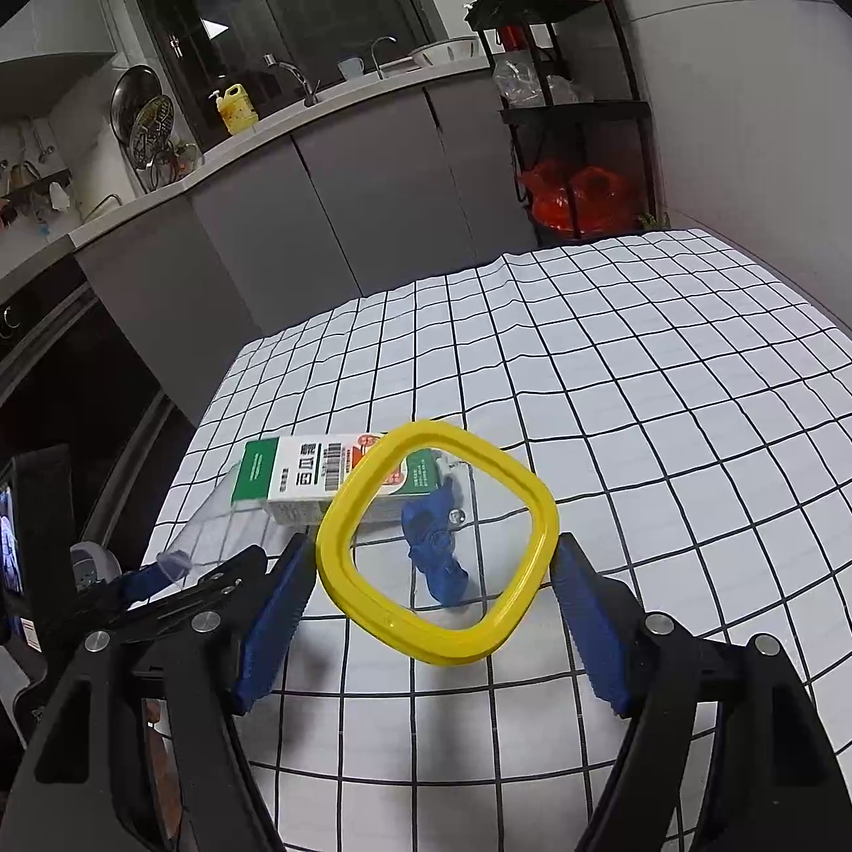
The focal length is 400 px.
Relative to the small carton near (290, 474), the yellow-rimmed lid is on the right in the image.
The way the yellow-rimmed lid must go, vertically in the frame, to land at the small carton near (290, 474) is up.
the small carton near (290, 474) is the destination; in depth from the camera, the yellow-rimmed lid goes farther
